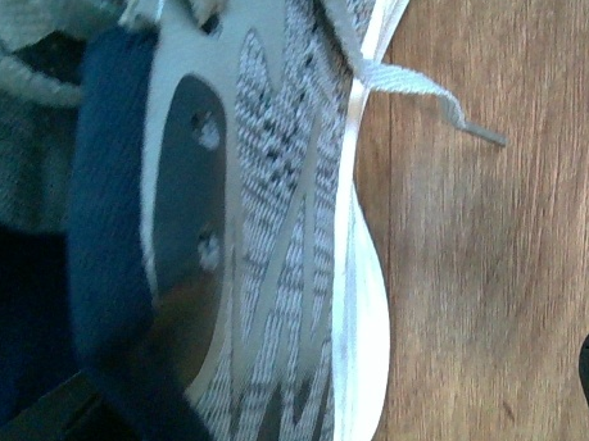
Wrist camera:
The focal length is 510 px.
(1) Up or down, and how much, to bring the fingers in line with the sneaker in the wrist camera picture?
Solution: up by 0.047 m
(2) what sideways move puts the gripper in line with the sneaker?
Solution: left by 0.023 m
